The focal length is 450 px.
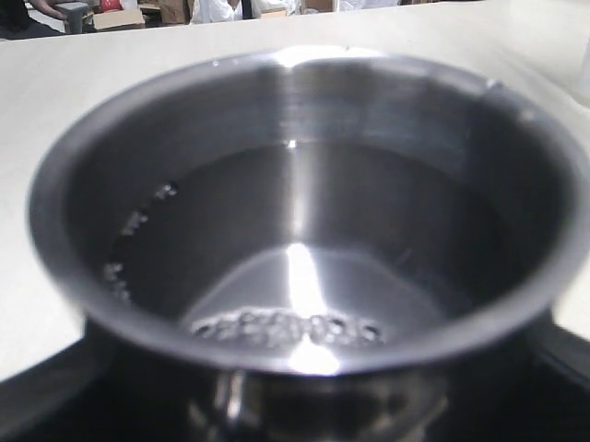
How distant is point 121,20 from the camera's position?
3393 millimetres

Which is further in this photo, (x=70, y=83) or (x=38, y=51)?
(x=38, y=51)

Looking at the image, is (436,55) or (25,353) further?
(436,55)

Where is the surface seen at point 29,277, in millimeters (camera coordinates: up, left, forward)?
(-32, 113, 197)

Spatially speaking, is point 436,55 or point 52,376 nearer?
point 52,376

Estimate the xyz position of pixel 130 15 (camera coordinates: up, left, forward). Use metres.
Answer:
(1.422, 1.239, 3.475)

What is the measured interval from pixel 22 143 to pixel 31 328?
0.556 feet

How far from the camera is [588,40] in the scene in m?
0.406

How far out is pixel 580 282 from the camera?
178 millimetres

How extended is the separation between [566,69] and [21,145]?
0.396 m

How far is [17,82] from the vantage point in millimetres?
388

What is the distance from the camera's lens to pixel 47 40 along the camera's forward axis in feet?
1.601

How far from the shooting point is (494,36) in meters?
0.428

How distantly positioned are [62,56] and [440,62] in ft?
1.149

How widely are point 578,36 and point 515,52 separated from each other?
0.078m

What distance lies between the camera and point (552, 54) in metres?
0.383

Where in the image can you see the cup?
[296,100]

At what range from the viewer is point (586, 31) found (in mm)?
428
